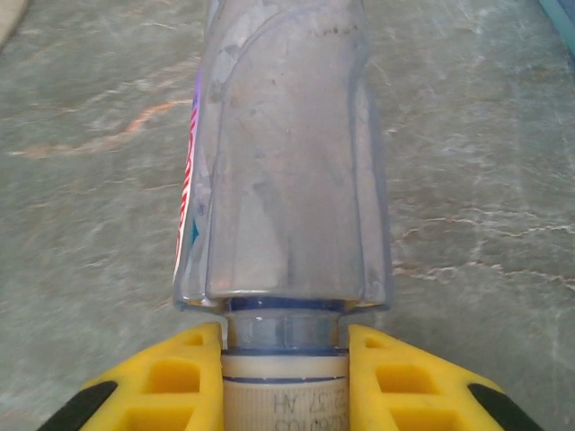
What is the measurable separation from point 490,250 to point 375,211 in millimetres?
61

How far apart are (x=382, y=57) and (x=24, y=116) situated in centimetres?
23.3

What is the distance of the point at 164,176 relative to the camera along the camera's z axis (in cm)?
17.7

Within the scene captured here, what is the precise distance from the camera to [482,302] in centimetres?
11.5

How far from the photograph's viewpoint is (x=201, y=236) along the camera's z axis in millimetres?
81

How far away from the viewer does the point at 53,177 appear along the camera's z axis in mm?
202

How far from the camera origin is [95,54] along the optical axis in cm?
23.6

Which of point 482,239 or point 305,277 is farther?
point 482,239

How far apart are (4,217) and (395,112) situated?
0.22 metres

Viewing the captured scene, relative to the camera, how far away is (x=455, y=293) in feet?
0.39

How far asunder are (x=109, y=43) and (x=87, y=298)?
174mm

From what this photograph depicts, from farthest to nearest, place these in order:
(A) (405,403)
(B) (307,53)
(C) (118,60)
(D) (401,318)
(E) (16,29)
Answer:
(E) (16,29) > (C) (118,60) > (D) (401,318) > (B) (307,53) > (A) (405,403)

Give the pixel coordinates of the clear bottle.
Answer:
(283,162)

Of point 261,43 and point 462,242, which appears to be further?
point 462,242

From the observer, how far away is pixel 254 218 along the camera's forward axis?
75mm

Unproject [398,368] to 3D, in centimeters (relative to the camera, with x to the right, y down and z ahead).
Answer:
(2.2, 3.2, 7.0)

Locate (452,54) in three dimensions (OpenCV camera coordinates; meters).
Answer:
(0.071, -0.070, 0.153)

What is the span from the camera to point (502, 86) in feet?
0.46
